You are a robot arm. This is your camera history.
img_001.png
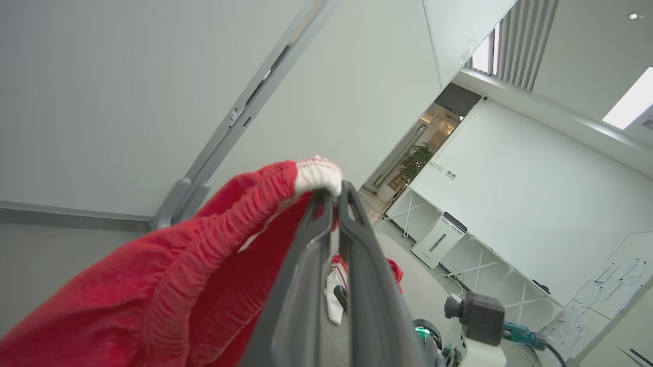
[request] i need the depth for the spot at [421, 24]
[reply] around 1.00 m
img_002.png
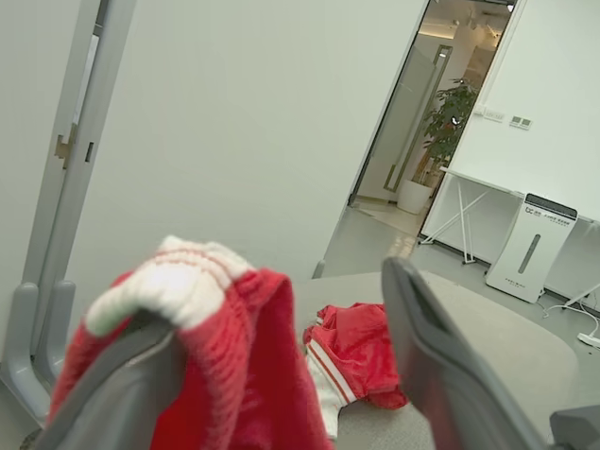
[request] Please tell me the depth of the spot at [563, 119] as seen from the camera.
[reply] around 3.65 m
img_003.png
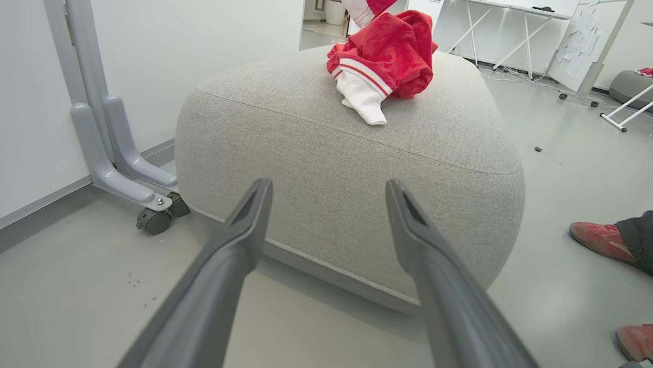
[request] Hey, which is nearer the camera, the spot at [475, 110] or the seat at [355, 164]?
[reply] the seat at [355, 164]
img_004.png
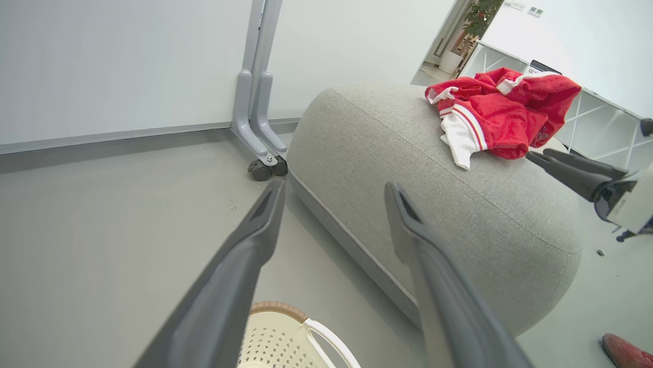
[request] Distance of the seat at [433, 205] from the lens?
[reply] around 0.38 m
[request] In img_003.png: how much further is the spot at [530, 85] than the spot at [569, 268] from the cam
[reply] around 1.99 m
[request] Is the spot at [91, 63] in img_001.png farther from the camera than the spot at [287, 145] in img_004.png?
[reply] no
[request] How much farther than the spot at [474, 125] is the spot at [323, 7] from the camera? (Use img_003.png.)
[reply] around 3.94 m
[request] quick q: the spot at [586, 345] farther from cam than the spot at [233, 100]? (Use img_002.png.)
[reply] yes
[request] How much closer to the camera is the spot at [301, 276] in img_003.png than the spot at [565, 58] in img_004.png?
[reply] 2.17 m
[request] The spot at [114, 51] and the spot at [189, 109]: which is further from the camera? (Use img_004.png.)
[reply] the spot at [189, 109]
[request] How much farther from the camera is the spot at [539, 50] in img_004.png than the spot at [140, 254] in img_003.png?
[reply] 2.35 m
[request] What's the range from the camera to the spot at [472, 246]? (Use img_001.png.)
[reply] around 3.42 m
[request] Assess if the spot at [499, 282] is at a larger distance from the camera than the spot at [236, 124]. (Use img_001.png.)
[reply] yes
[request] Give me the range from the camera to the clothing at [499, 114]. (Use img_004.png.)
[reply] around 0.40 m
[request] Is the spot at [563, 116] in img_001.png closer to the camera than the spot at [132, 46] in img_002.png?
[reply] no
